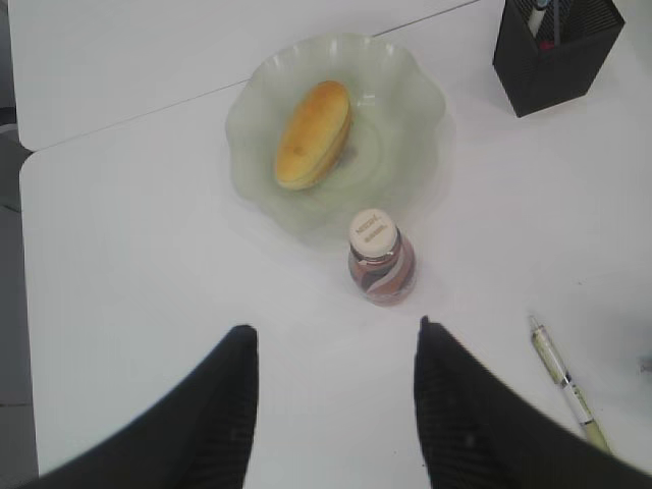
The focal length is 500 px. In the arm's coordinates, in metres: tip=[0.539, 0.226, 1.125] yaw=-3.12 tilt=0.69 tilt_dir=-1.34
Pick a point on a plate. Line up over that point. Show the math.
Plate: pixel (409, 173)
Where the gripper would land: (395, 381)
Offset right in the image ≈ 0.020 m
Offset up in the image ≈ 0.195 m
Image right, in the arm's axes = (cos(yaw), sin(yaw)) = (cos(-3.12), sin(-3.12)) = (-1.000, -0.022)
Image up, in the arm's axes = (-sin(yaw), cos(yaw)) = (0.022, -1.000)
Move = offset right × image right + offset up × image up = 0.020 × (-1.000, -0.022) + 0.195 × (0.022, -1.000) = (-0.016, -0.195) m
Target = tip + move = (0.539, 0.226) + (-0.016, -0.195) = (0.523, 0.031) m
Length of the move = √((-0.016)² + (-0.195)²) = 0.196 m
Lined up before moving (within 0.02 m)? 0.196 ≥ 0.02, so no
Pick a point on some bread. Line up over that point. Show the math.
Bread: pixel (312, 133)
Where the gripper would land: (395, 381)
Offset right in the image ≈ -0.069 m
Offset up in the image ≈ 0.226 m
Image right, in the arm's axes = (cos(yaw), sin(yaw)) = (cos(-3.12), sin(-3.12)) = (-1.000, -0.022)
Image up, in the arm's axes = (-sin(yaw), cos(yaw)) = (0.022, -1.000)
Move = offset right × image right + offset up × image up = -0.069 × (-1.000, -0.022) + 0.226 × (0.022, -1.000) = (0.074, -0.224) m
Target = tip + move = (0.539, 0.226) + (0.074, -0.224) = (0.613, 0.002) m
Length of the move = √(0.074² + (-0.224)²) = 0.236 m
Lined up before moving (within 0.02 m)? 0.236 ≥ 0.02, so no
